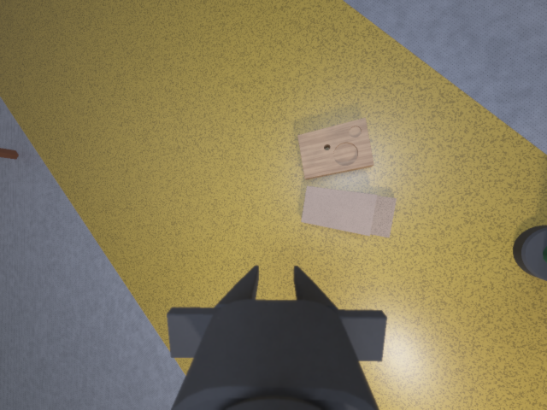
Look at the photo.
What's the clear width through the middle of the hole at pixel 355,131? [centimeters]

2.2 centimetres

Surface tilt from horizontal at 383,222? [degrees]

0 degrees

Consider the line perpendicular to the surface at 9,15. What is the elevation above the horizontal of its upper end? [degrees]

90 degrees

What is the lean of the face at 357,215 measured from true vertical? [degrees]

81 degrees

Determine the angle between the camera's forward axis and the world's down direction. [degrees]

16 degrees

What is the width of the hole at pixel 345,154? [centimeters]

4.6 centimetres

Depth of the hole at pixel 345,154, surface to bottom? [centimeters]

0.6 centimetres

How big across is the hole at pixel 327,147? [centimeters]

1.2 centimetres

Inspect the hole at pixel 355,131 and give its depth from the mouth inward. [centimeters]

0.4 centimetres

